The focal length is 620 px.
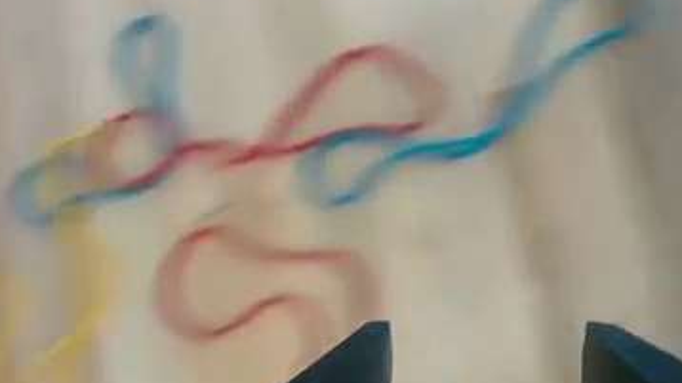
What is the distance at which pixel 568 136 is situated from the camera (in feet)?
0.700

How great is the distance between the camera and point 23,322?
288 mm

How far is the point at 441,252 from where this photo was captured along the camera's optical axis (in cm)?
22.2

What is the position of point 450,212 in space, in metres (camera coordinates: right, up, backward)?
(0.040, -0.008, -0.224)

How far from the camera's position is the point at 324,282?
23.7 cm

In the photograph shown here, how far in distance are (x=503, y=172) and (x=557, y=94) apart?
34 millimetres

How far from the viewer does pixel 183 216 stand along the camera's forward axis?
26.9 cm

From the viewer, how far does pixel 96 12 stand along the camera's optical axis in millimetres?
316

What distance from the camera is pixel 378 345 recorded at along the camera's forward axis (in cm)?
9.4

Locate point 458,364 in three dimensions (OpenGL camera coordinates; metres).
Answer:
(0.041, -0.060, -0.209)

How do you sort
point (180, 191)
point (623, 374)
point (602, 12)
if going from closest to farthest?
point (623, 374)
point (602, 12)
point (180, 191)

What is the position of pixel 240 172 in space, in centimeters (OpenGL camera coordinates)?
(-3.9, 0.7, -26.3)

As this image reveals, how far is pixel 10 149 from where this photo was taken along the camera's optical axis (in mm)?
316

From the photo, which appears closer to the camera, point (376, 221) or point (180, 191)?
point (376, 221)

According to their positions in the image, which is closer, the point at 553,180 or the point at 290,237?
the point at 553,180

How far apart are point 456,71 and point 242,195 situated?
0.321 ft

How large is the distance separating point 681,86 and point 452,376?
128mm

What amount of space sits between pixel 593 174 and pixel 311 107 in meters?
0.114

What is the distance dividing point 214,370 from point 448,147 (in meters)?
0.124

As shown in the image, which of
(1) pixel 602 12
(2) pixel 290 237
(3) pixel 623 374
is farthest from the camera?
(2) pixel 290 237

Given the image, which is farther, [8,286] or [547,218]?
[8,286]

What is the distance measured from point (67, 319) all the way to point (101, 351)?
2.3cm

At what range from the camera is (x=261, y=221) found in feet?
0.833
